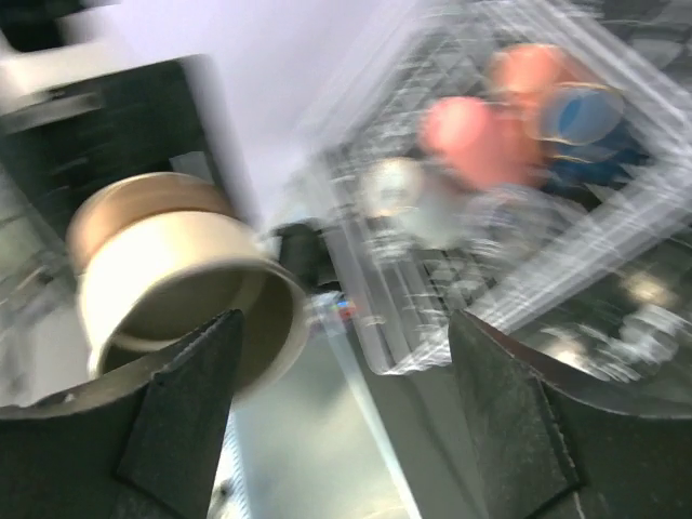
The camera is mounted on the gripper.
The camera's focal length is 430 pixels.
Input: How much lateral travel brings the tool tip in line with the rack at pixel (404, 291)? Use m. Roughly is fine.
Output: I'd say 0.07 meters right.
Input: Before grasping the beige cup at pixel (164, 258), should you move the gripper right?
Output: no
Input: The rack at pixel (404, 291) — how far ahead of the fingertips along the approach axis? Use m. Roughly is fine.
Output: About 0.24 meters, forward only.
